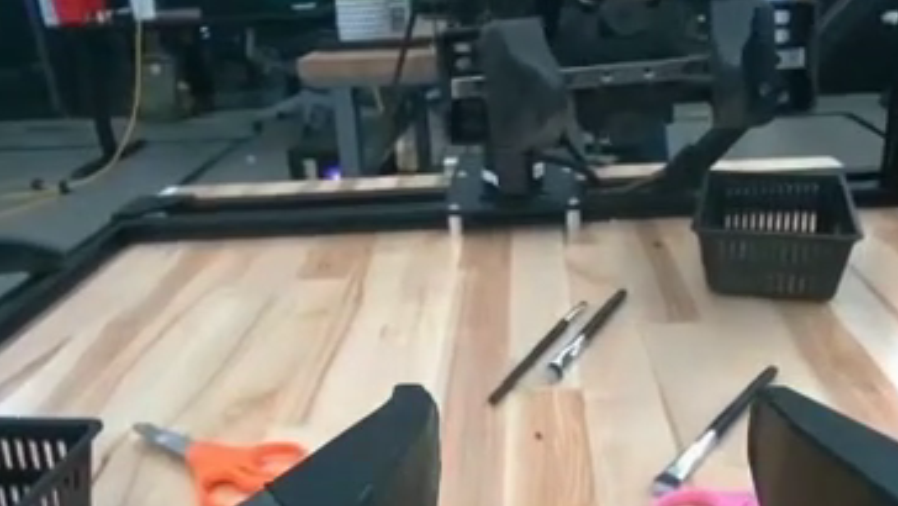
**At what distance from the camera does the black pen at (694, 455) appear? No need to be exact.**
Estimated at 40 cm.

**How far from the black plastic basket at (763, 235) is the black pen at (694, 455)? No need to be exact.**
I get 20 cm.

